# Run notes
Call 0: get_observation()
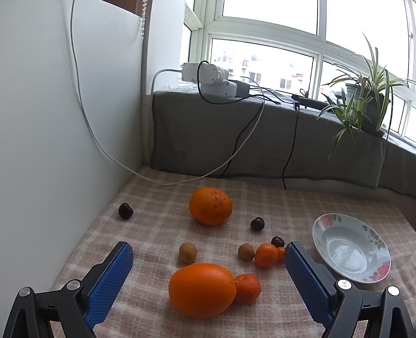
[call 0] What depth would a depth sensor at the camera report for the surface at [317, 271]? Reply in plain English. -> Roughly 2.8 in from the viewpoint.
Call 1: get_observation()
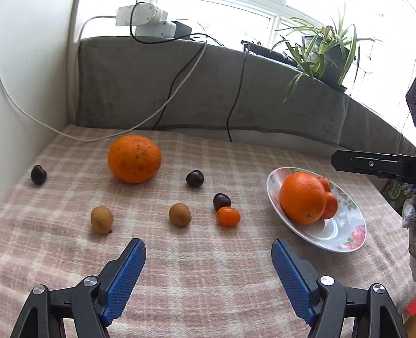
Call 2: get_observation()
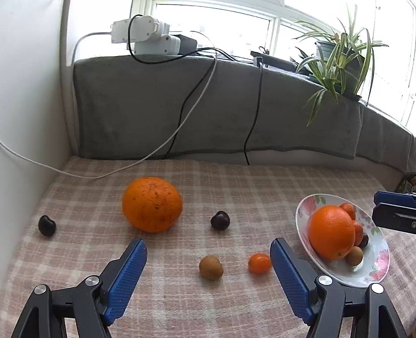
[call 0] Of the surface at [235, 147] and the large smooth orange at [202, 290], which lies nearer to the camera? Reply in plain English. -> Going with the large smooth orange at [202, 290].
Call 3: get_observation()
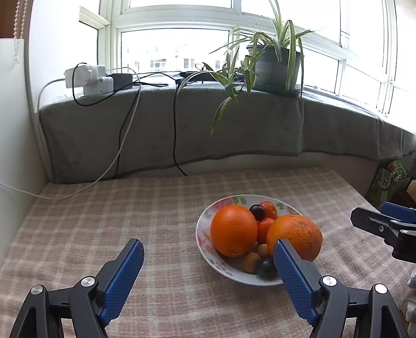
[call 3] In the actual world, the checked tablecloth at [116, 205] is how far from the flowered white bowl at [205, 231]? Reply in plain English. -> My estimate is 7.5 in.
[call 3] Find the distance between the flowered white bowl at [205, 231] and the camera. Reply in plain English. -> Somewhere near 10.7 in.
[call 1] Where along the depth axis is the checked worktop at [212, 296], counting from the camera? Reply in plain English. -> The depth is 5.9 in.
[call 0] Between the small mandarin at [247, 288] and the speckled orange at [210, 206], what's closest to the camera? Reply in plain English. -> Should be the small mandarin.
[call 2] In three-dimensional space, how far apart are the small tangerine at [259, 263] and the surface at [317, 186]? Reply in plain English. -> 10.1 in or so.
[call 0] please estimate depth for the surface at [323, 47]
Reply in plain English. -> The depth is 34.7 in.
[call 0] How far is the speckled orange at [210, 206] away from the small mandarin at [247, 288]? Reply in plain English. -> They're about 5.9 in apart.
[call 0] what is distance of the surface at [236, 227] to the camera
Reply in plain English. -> About 13.3 in from the camera.
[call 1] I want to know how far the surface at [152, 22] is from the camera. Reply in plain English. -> Maybe 11.8 in.
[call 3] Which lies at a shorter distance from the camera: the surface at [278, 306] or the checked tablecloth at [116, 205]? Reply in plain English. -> The surface at [278, 306] is closest.
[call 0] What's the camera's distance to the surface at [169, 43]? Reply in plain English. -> Maybe 20.2 in.
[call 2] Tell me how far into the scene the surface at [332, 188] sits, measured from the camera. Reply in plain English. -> Close to 14.7 in.
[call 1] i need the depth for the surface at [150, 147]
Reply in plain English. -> Somewhere near 10.0 in.
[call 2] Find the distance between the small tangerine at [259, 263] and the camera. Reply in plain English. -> That's 7.6 in.
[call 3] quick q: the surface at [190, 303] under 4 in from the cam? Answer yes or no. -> no
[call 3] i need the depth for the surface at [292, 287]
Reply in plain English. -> Around 3.0 in.
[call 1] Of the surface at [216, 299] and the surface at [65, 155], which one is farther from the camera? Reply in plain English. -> the surface at [65, 155]
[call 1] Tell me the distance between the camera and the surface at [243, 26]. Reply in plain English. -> It's 36.8 in away.
